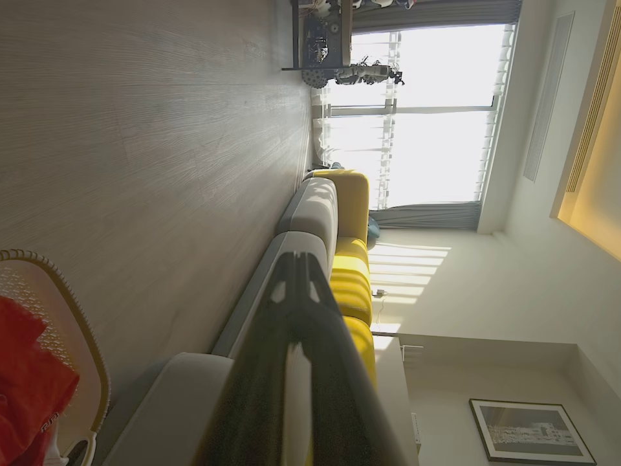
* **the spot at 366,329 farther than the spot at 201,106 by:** 1.0 meters.
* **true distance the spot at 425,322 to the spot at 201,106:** 2.3 meters.
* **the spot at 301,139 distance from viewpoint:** 3.0 meters.
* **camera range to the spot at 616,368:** 2.4 meters.
